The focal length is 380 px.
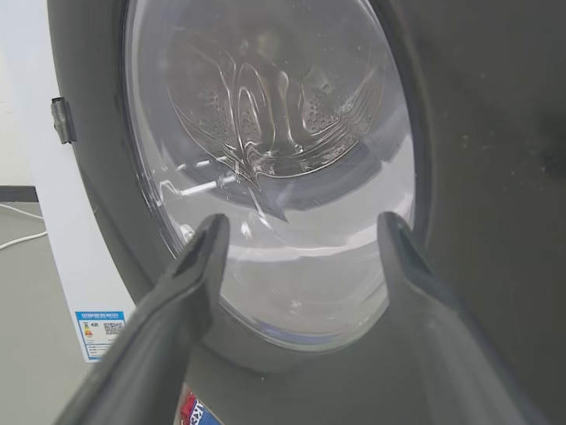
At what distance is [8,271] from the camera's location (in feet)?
2.873

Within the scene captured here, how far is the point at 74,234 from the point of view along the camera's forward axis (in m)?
0.511

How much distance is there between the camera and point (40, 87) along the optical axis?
41.0 centimetres

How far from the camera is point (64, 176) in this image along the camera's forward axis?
464mm

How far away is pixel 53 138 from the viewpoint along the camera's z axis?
1.435ft

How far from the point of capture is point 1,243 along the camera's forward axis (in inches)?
37.68

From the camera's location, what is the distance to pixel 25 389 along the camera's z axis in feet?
2.074

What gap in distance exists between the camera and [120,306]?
22.89 inches

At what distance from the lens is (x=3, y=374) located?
25.73 inches

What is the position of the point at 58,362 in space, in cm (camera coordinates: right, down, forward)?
(-38.8, 26.0, 67.7)
